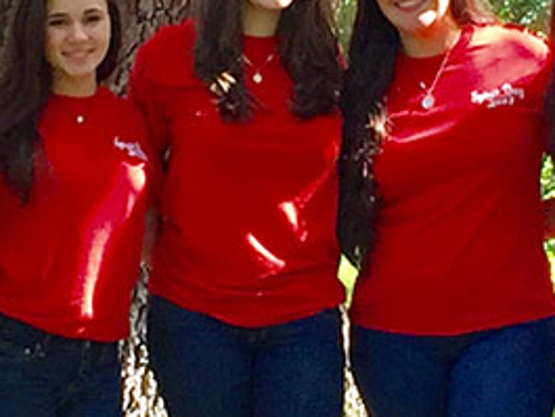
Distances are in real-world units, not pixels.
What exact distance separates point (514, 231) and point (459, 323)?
0.90 feet

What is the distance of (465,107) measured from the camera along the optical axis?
14.1ft

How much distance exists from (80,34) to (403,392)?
1218 mm

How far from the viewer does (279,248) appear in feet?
14.0

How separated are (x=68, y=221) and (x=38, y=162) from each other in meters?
0.16

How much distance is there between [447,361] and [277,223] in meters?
0.56

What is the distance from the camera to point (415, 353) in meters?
4.28

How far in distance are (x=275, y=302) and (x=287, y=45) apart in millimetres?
677

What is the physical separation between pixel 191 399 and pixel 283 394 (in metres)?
0.23

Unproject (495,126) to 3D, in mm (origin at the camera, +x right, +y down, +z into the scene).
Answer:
(553, -207, 4273)

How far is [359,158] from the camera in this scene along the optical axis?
4.31m

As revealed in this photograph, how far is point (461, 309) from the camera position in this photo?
4226mm

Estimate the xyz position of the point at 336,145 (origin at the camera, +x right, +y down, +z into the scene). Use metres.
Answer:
(0.15, -0.16, 4.35)

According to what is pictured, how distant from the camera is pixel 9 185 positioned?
13.7 feet

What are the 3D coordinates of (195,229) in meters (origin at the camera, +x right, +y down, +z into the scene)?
(-0.21, 0.05, 4.29)

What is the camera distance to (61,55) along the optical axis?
4.28 m

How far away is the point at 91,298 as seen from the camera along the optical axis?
13.8ft

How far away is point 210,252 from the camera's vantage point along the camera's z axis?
4.26m
